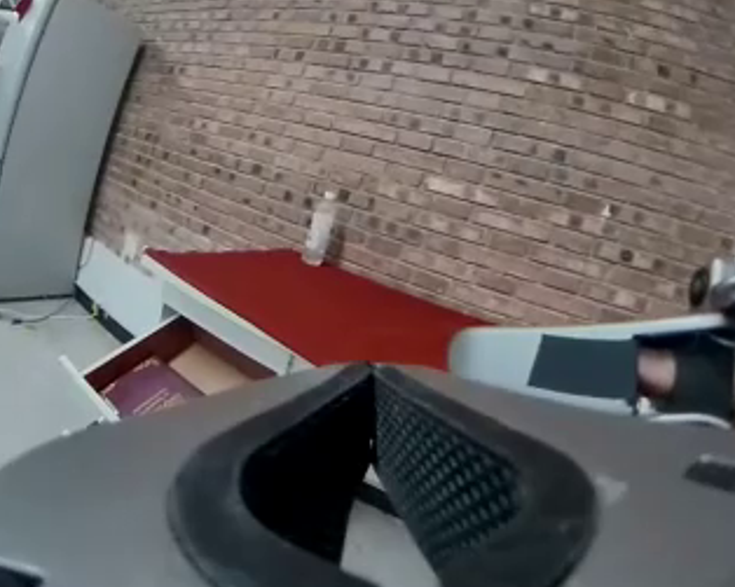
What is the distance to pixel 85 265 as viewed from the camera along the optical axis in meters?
1.608

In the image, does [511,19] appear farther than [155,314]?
No

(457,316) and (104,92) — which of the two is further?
(104,92)

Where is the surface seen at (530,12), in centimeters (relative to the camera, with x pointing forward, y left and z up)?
(82.5, -53.9, 86.2)

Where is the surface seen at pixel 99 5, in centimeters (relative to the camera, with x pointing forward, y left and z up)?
(100.7, 126.0, 121.5)

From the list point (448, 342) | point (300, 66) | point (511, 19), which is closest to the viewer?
point (448, 342)

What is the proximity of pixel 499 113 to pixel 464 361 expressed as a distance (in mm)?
1022

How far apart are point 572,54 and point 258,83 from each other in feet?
3.748

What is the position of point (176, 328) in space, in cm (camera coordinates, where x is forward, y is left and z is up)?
(73.9, 41.3, -9.2)

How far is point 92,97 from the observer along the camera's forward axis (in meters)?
1.238

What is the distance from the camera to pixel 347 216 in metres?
1.131

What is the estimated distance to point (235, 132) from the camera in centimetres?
123.3

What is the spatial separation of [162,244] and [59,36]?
1.056 meters

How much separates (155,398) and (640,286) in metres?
1.215

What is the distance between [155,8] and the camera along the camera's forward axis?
131.6 centimetres

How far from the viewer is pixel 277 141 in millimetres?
1176

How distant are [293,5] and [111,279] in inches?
60.75

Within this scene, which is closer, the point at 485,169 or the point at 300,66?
the point at 485,169

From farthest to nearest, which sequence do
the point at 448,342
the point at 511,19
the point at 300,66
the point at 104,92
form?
the point at 104,92 > the point at 300,66 > the point at 511,19 > the point at 448,342

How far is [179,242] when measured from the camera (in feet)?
4.579

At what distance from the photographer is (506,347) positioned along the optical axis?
13.5 cm

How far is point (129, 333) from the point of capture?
1490 millimetres

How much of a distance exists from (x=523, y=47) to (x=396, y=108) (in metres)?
0.457
